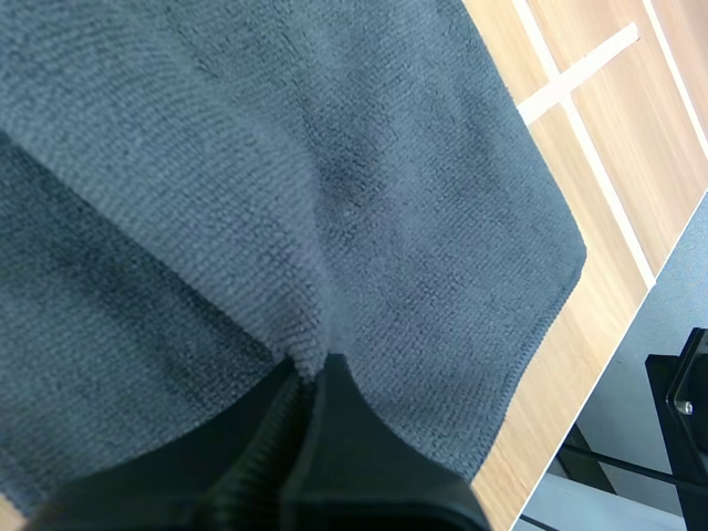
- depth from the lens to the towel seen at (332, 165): 15 cm
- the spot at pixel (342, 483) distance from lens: 5 cm
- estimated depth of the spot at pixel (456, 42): 19 cm
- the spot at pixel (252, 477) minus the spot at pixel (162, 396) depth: -5 cm
